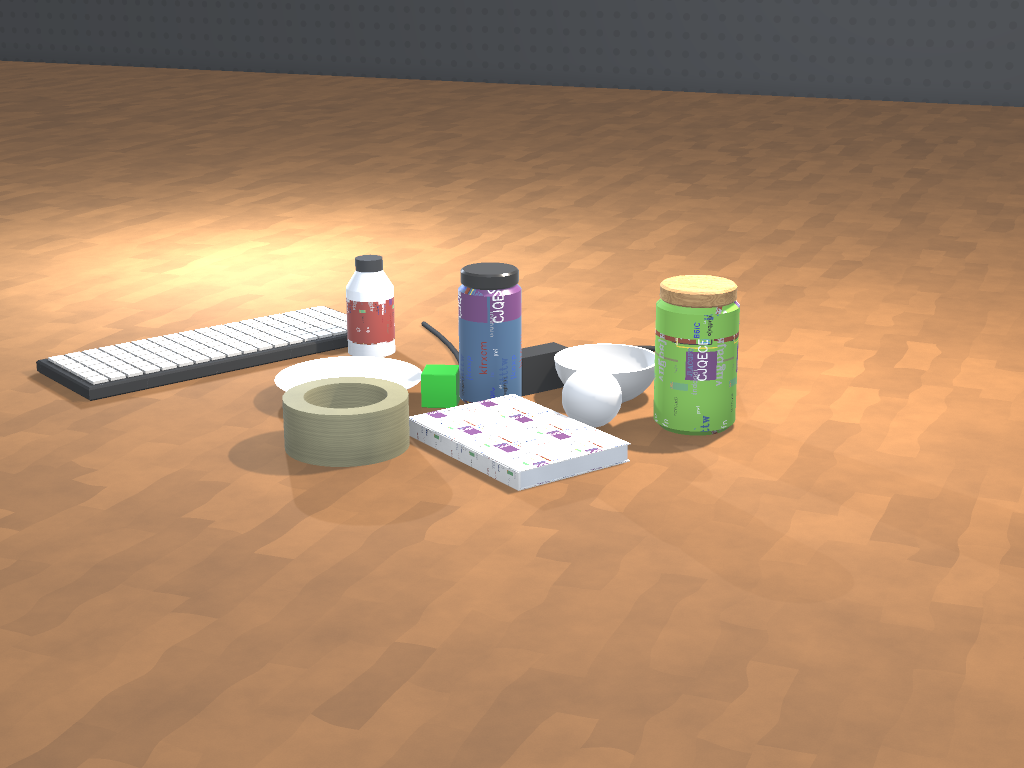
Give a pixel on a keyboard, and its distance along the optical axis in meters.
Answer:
(197,353), 1.641 meters

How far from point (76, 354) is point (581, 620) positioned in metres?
0.789

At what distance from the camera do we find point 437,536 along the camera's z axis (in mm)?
1211

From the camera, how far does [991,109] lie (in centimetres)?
363.9

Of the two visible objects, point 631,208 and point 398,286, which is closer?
point 398,286

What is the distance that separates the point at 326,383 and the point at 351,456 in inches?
4.10

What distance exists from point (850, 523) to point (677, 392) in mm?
246

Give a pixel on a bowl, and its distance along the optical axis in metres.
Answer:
[611,363], 1.581 metres

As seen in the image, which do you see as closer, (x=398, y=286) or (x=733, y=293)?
(x=733, y=293)

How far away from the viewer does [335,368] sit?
159.8cm

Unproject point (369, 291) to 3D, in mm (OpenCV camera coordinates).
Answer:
(-153, -99, 1661)

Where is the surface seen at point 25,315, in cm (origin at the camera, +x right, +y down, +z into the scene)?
(-58.5, -8.2, 186.1)

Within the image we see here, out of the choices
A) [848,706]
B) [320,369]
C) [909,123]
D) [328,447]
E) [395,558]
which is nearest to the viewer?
[848,706]

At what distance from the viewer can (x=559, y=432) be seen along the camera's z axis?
1.394 m

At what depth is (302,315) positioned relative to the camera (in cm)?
179.0

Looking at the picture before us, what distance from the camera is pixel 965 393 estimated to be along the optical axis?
1555mm

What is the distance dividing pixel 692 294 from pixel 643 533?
0.897ft

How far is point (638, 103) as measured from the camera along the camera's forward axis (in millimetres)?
3769

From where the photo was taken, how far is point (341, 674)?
99.5 cm
